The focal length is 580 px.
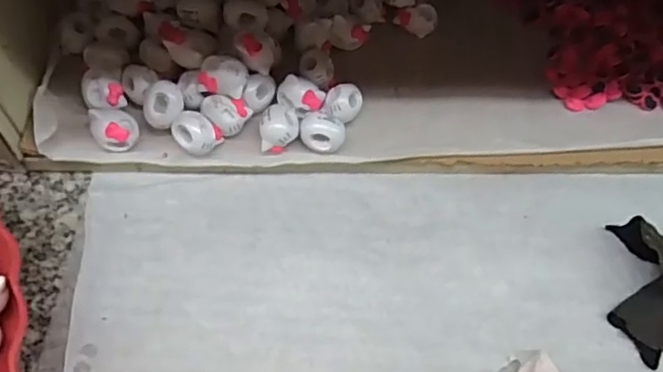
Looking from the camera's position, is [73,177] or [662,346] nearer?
[662,346]

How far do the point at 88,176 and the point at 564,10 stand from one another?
1.060 ft

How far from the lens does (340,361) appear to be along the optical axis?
11.55 inches

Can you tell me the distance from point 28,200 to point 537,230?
29.1 centimetres

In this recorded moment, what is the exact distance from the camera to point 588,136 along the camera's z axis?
1.173ft

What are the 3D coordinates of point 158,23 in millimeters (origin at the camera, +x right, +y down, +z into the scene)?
(-106, -99, 356)

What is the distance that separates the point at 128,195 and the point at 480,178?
20.6cm

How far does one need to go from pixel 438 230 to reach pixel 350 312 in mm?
71

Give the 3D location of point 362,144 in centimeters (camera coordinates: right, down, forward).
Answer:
(1.8, -2.4, 34.2)

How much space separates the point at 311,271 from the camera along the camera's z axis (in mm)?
315

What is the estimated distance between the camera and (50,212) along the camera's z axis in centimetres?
32.5

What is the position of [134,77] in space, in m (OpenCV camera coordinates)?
(-0.111, -0.061, 0.328)

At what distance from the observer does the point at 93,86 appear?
1.058 feet

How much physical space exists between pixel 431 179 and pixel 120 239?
7.07 inches

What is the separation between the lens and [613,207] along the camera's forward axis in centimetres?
34.9

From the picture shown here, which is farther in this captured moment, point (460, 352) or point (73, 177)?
point (73, 177)

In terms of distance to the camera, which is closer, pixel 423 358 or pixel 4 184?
pixel 423 358

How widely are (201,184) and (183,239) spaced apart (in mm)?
35

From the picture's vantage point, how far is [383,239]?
327 millimetres

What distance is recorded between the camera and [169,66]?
0.34 m

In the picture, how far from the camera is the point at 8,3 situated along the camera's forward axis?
0.29 metres
